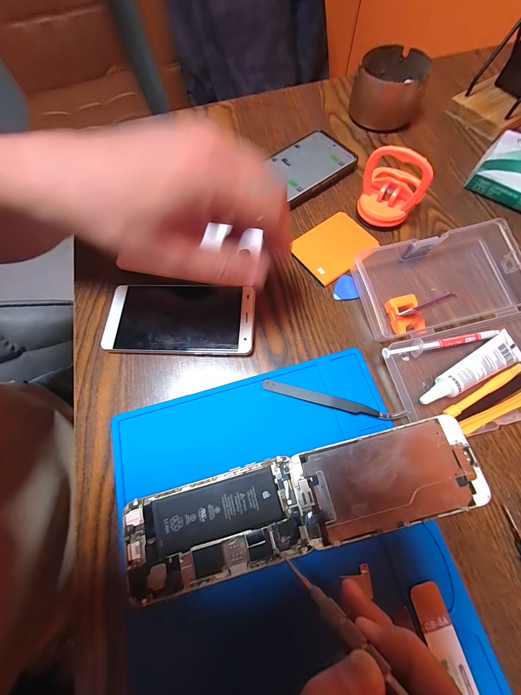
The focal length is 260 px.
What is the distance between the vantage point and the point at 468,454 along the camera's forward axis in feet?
0.643

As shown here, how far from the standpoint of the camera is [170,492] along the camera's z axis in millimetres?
205

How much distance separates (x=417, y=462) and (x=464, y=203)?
0.301m

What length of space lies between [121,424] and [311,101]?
1.611ft

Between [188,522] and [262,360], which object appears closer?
[188,522]

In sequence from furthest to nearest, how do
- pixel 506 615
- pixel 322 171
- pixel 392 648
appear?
1. pixel 322 171
2. pixel 506 615
3. pixel 392 648

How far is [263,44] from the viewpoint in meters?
0.607

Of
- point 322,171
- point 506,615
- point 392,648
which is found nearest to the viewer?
point 392,648

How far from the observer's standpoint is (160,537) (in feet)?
0.635

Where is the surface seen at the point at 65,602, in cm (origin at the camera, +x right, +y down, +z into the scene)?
(-19.4, 25.4, 26.1)

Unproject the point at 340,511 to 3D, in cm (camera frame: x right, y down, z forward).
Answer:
(5.8, 11.9, 19.0)

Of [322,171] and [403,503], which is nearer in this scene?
[403,503]

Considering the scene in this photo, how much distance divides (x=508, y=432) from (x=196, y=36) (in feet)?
3.584

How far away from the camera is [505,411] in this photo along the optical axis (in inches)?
8.34

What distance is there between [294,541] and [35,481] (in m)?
0.280

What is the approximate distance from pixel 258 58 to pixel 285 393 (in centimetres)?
84.9

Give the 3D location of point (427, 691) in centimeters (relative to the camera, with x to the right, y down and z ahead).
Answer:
(6.6, 13.6, 10.4)

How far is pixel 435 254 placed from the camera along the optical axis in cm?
27.1

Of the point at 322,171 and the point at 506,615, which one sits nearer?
the point at 506,615

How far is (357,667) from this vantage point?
108 mm

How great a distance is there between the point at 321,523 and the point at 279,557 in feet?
0.125

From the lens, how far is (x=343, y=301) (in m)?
0.261

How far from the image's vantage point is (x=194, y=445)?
0.219 m
